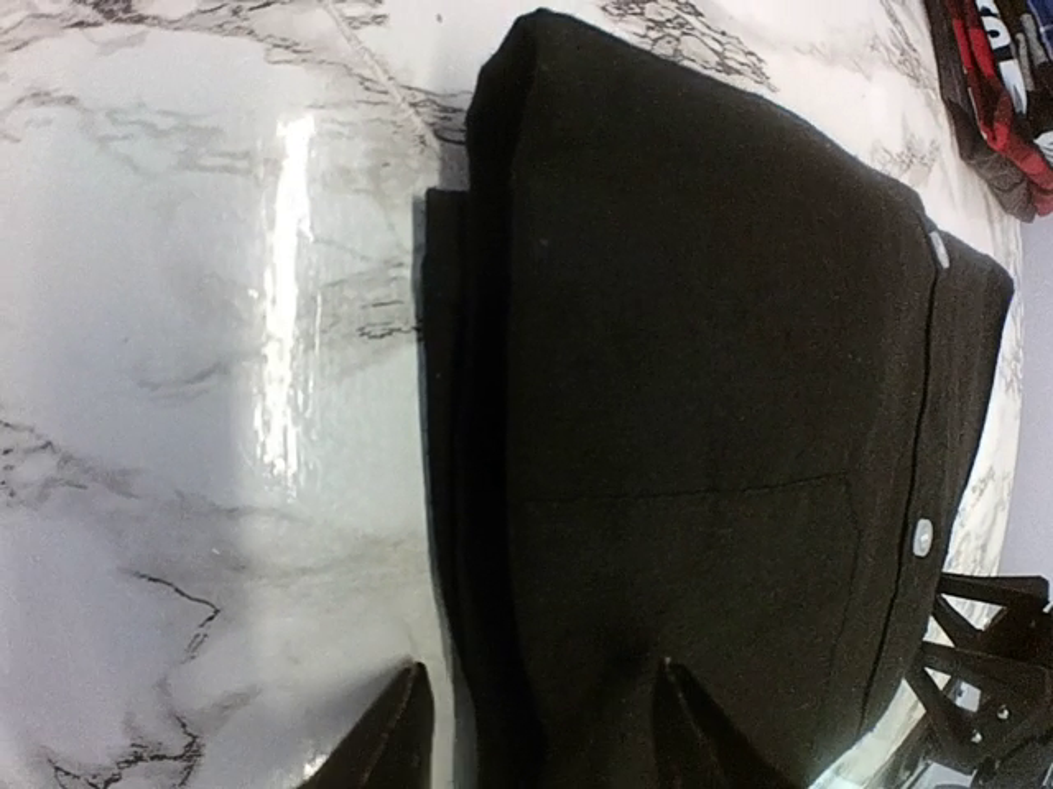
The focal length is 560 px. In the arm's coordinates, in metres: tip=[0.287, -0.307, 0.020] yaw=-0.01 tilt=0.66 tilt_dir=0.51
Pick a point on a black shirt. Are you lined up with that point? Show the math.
Black shirt: at (708, 410)
Where the gripper would land if lowered vertically: (516, 672)
Offset right in the image ≈ 0.047 m
Offset up in the image ≈ 0.048 m
Image right, in the arm's axes = (cos(yaw), sin(yaw)) = (cos(-0.01), sin(-0.01)) = (1.000, -0.010)
Image up, in the arm's axes = (-sin(yaw), cos(yaw)) = (0.010, 1.000)
Move = offset right · image right + offset up · image up = 0.047 · (1.000, -0.010) + 0.048 · (0.010, 1.000) = (0.047, 0.048) m
Target = tip + move = (0.287, -0.307) + (0.047, 0.048) = (0.334, -0.259) m
Length of the move = √(0.047² + 0.048²) = 0.067 m
Lined up (within 0.02 m)? 0.067 ≥ 0.02, so no
